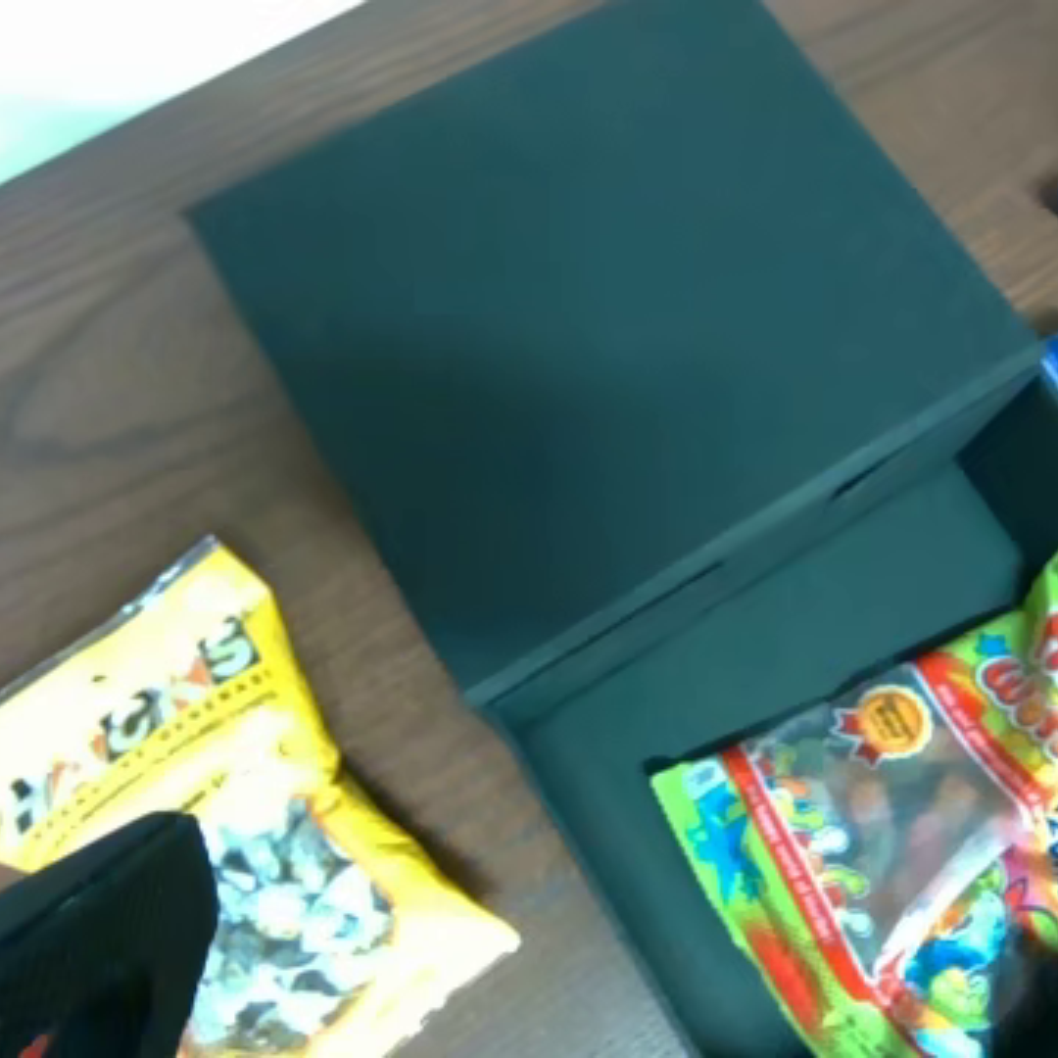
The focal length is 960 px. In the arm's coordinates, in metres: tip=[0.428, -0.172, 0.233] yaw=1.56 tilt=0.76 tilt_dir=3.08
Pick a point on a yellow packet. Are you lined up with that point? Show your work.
Yellow packet: pixel (160, 718)
Spot straight below the gripper: (602, 840)
Offset right in the picture ≈ -0.133 m
Offset up in the picture ≈ 0.034 m
Picture right, in the arm's axes = (cos(yaw), sin(yaw)) = (cos(1.56), sin(1.56)) = (0.011, 1.000)
Picture up, in the arm's axes = (-sin(yaw), cos(yaw)) = (-1.000, 0.011)
Move = offset right × picture right + offset up × picture up = -0.133 × (0.011, 1.000) + 0.034 × (-1.000, 0.011) = (-0.035, -0.133) m
Goal = tip + move = (0.428, -0.172) + (-0.035, -0.133) = (0.393, -0.305) m
Distance to move = √((-0.035)² + (-0.133)²) = 0.138 m
Lined up (within 0.02 m)? 0.138 ≥ 0.02, so no
